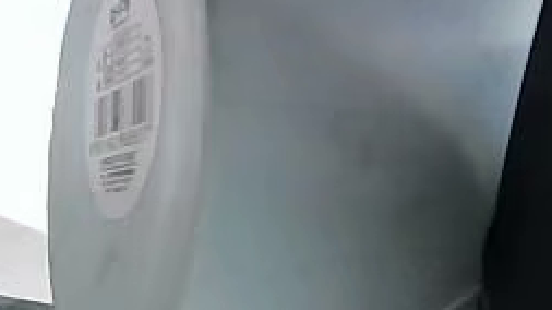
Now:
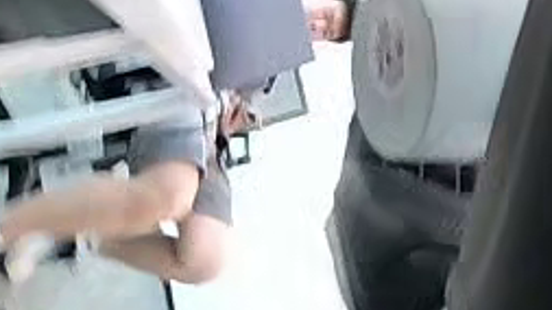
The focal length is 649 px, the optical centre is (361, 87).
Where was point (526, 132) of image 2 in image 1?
on the gripper
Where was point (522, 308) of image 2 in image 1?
on the gripper
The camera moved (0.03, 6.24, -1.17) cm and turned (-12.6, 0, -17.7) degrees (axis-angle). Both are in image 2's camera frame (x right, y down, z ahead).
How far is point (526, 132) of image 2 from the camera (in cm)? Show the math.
Match in image 1: it moves with the camera, so can't triangulate
Estimated depth ≈ 6.2 cm
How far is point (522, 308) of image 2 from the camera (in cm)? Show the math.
Match in image 1: it moves with the camera, so can't triangulate
Estimated depth ≈ 6.2 cm
